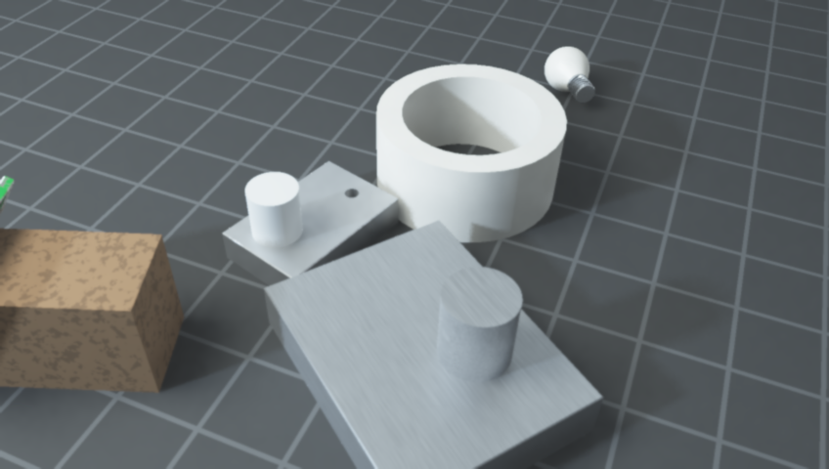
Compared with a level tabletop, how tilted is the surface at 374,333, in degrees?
approx. 0°
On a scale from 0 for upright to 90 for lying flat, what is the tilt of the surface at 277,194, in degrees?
approx. 90°
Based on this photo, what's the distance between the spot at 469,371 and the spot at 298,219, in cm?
approx. 12 centimeters
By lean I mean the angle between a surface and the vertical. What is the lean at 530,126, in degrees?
approx. 0°
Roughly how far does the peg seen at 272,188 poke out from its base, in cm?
approx. 3 centimeters
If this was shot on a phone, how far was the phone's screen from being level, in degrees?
approx. 47°
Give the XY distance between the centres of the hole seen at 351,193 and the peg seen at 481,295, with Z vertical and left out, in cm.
approx. 13 centimeters
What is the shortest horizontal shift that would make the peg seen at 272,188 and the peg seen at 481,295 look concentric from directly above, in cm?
approx. 12 centimeters
